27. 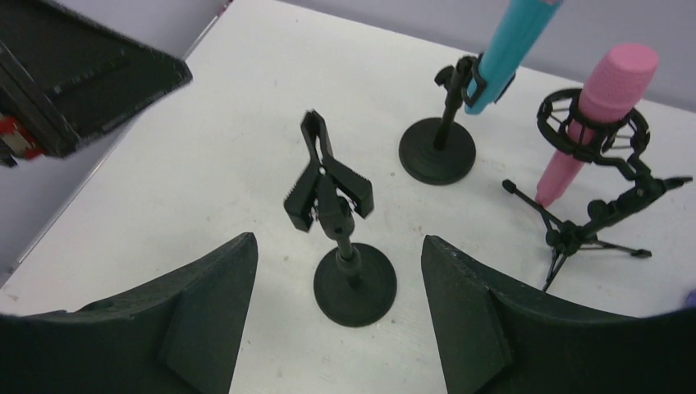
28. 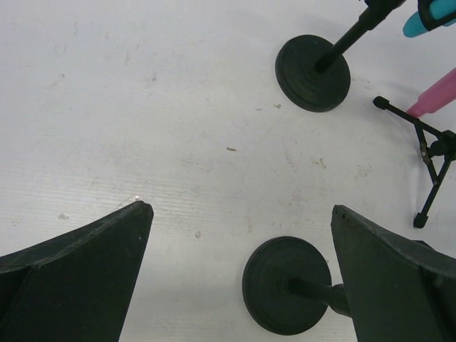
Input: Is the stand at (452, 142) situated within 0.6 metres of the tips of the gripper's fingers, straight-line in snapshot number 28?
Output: yes
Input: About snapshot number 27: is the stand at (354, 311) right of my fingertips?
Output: yes
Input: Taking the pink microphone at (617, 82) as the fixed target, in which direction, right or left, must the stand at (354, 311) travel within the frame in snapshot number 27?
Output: right
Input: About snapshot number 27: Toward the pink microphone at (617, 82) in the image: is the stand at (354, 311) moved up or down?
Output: up
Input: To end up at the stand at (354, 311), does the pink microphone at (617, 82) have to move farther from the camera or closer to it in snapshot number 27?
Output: farther
